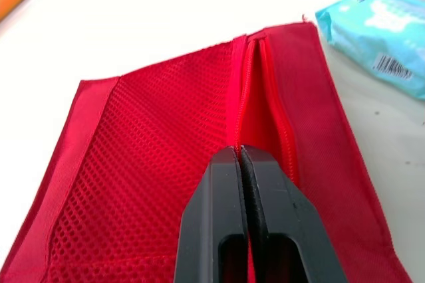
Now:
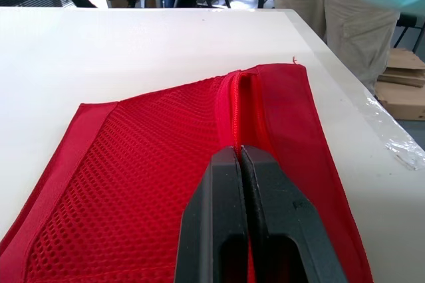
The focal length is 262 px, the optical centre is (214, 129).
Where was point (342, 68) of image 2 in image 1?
out of view
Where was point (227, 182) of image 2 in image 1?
on the gripper
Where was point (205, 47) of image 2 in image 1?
out of view
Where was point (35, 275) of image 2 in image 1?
on the gripper
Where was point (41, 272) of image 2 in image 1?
on the gripper
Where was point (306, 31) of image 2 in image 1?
out of view
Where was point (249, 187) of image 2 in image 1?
on the gripper
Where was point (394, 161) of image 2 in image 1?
out of view
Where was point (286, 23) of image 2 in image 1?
out of view
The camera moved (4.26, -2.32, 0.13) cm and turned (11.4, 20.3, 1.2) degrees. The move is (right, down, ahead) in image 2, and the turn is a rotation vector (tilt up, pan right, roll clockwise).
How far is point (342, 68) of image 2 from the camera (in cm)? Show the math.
Same point in image 1: out of view, so can't triangulate
Depth: about 30.0 cm
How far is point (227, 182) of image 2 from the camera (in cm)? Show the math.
Same point in image 1: it moves with the camera, so can't triangulate
Depth: about 7.0 cm
